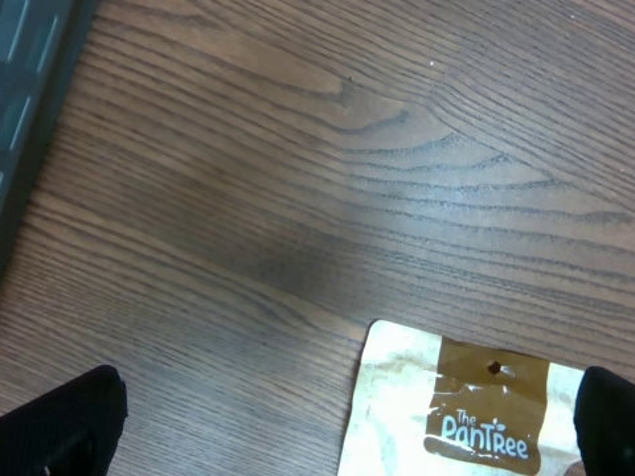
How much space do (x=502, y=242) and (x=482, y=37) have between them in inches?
4.56

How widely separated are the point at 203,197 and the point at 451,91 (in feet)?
0.497

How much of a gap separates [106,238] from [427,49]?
0.686 ft

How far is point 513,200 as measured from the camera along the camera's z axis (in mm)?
242

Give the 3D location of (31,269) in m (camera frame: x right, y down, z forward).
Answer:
(-0.164, 0.018, 0.254)

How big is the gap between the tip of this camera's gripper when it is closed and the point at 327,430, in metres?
0.189

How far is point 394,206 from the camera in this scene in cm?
24.4

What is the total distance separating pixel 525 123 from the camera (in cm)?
23.6

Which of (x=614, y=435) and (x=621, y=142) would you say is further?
(x=621, y=142)

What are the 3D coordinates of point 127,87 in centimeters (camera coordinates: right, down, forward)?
(-10.3, -8.2, 24.0)

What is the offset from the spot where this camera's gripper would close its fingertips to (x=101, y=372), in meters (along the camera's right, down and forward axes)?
(-0.049, -0.007, -0.005)

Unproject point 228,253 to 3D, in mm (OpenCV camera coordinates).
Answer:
(-51, 9, 250)

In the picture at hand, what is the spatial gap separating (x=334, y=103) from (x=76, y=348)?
0.679 feet

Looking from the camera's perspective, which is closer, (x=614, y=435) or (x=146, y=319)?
(x=614, y=435)

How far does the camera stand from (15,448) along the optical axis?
0.066m

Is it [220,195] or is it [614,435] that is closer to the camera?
[614,435]

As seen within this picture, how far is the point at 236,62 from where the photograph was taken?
0.236m

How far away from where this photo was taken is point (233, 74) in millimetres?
237

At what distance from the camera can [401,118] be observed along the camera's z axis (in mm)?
238

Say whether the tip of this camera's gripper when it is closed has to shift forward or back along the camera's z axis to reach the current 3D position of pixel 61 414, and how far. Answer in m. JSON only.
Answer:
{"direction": "back", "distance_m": 0.019}

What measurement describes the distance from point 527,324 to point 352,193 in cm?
13.2

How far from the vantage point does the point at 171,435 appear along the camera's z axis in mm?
266

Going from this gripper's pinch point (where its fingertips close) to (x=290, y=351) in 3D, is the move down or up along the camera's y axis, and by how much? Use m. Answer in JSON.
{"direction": "down", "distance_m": 0.033}

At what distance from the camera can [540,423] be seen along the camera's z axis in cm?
25.5
